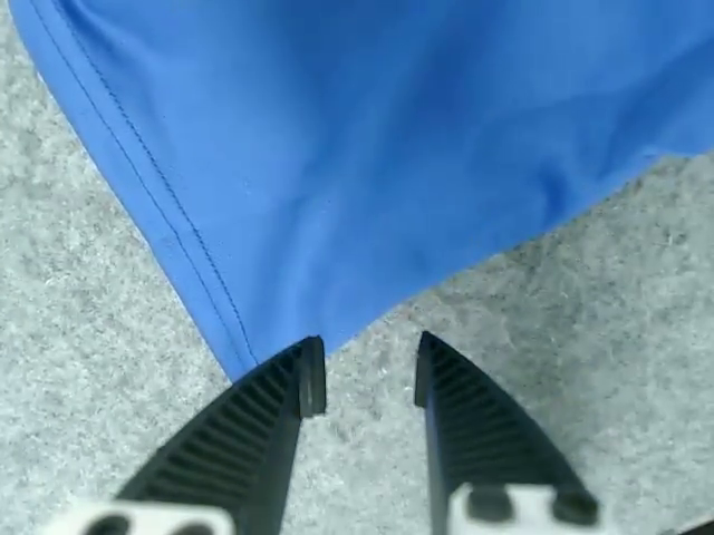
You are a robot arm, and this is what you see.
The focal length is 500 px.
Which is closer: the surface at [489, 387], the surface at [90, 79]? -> the surface at [489, 387]
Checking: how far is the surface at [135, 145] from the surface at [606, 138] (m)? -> 0.170 metres
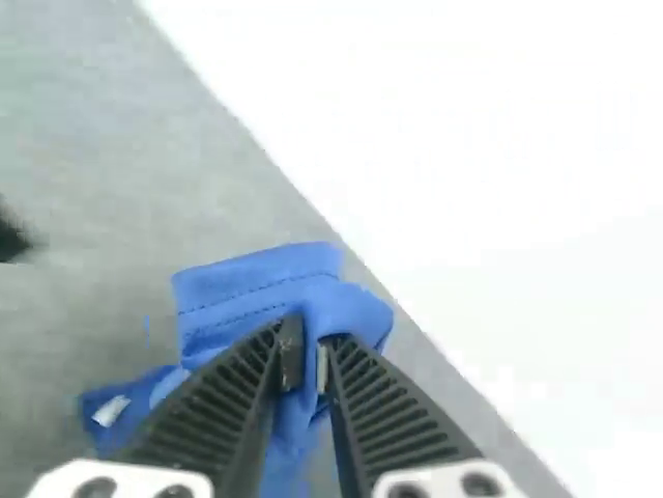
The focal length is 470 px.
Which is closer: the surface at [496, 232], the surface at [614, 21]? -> the surface at [614, 21]
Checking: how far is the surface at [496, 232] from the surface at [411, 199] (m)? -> 0.092 metres
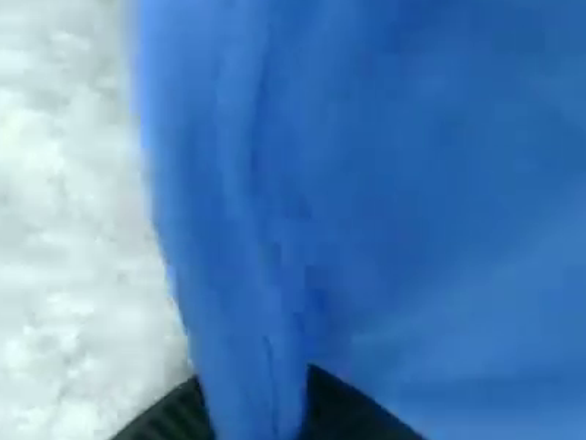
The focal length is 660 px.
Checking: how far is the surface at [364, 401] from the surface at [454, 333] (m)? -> 0.023 metres
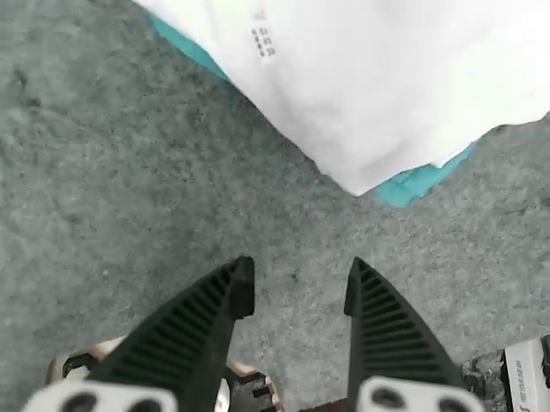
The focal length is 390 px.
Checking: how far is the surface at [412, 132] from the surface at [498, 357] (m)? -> 1.159 metres
